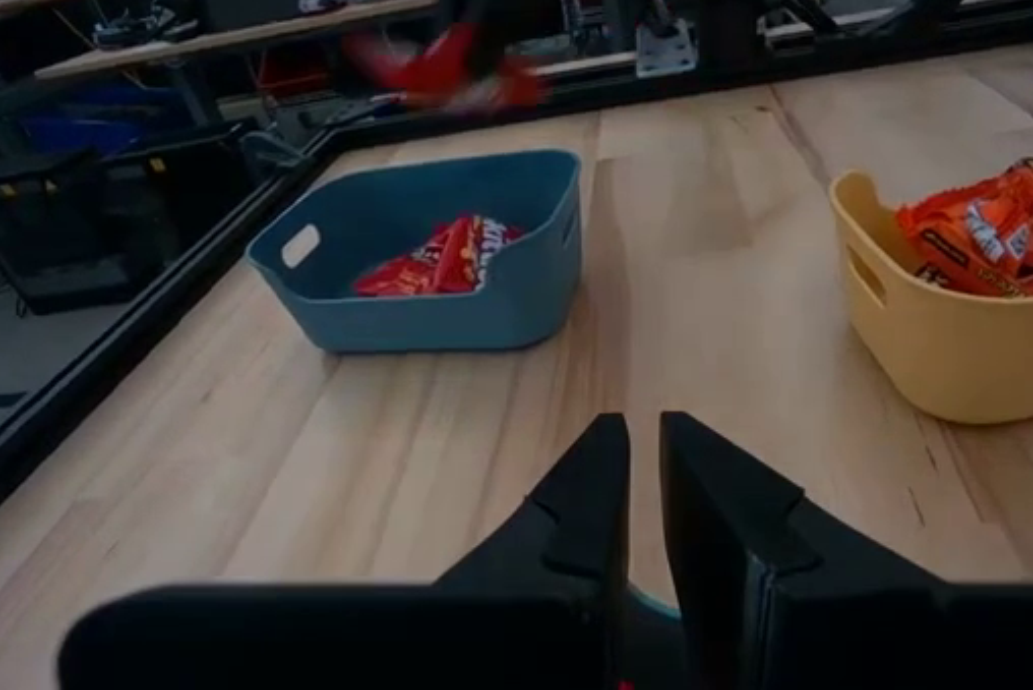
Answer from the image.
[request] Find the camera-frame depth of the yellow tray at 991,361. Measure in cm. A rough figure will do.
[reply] Around 20 centimetres
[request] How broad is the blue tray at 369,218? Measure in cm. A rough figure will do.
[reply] Around 16 centimetres
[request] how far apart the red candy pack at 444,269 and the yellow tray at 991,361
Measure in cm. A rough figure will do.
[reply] Around 22 centimetres
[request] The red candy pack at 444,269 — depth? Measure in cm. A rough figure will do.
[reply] Around 31 centimetres
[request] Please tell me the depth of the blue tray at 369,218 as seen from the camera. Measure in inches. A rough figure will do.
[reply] Around 15 inches
